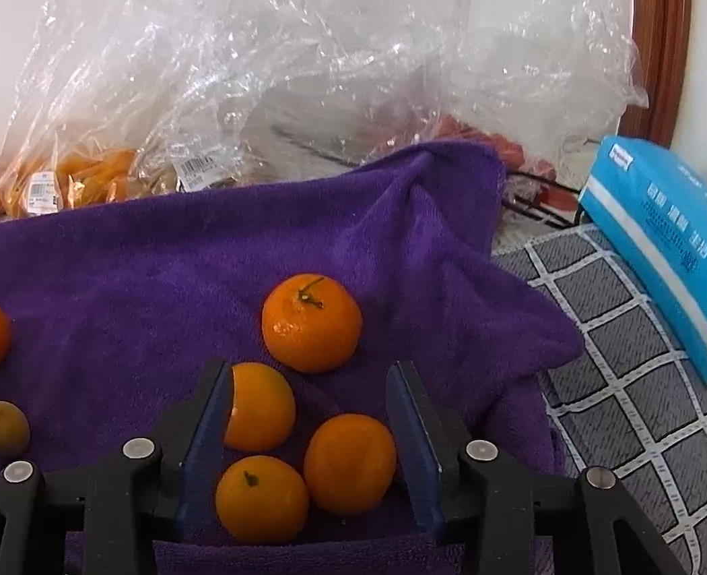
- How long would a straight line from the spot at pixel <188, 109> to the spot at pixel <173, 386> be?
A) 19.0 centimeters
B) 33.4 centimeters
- A
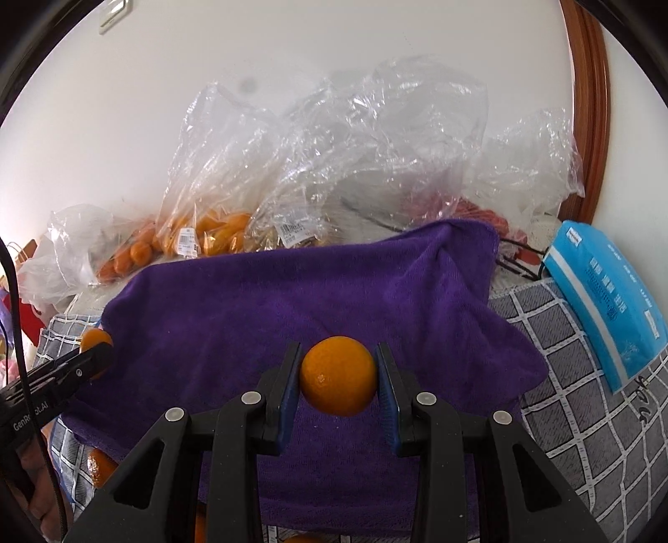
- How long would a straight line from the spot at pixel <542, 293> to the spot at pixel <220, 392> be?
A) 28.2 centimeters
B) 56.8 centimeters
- A
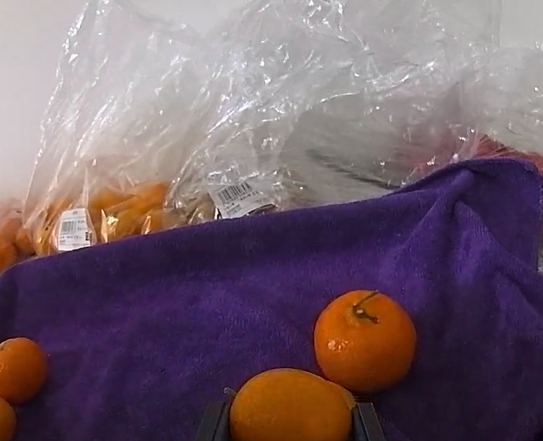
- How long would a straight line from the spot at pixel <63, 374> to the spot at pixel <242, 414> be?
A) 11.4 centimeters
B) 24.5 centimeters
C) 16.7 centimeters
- C
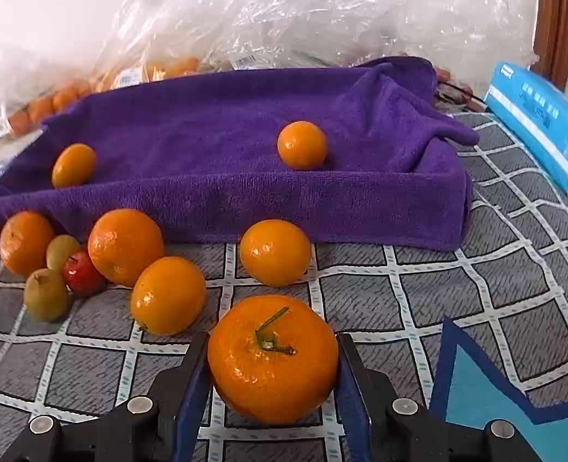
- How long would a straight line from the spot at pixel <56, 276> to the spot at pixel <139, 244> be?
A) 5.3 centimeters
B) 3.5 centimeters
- A
